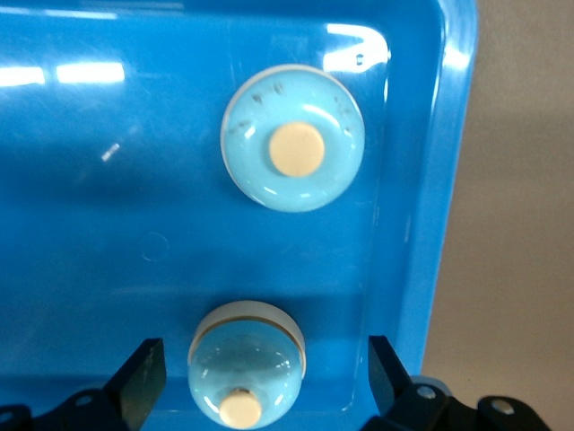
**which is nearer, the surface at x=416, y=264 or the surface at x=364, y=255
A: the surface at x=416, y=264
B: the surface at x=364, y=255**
A

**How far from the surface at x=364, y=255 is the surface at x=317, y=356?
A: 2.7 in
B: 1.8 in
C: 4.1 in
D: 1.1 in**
A

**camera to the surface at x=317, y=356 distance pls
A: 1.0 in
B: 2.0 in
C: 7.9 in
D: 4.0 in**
C

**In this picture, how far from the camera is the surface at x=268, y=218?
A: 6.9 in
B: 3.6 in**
A

